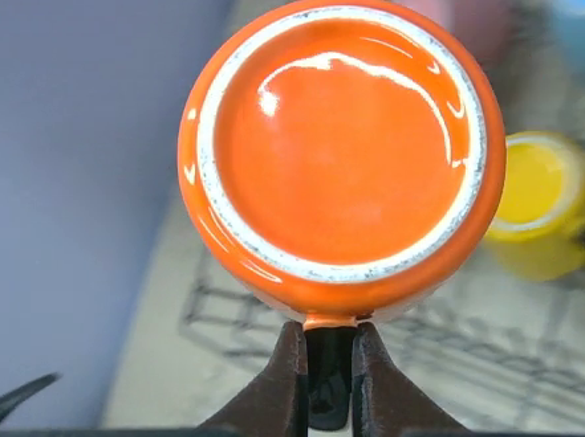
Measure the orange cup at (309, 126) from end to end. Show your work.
True size ≈ 7.8 cm
Edge pixels: (219, 49), (463, 260)
Size in pixels = √((463 - 219)² + (260 - 49)²) = 323 px
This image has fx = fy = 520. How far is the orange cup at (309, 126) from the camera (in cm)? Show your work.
Distance from the camera = focal length × true size / size in pixels = 520 × 7.8 / 323 = 12.6 cm
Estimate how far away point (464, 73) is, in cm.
12.6
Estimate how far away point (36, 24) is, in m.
0.575
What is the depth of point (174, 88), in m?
0.732
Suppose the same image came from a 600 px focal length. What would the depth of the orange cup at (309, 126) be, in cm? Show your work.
Distance from the camera = focal length × true size / size in pixels = 600 × 7.8 / 323 = 14.5 cm
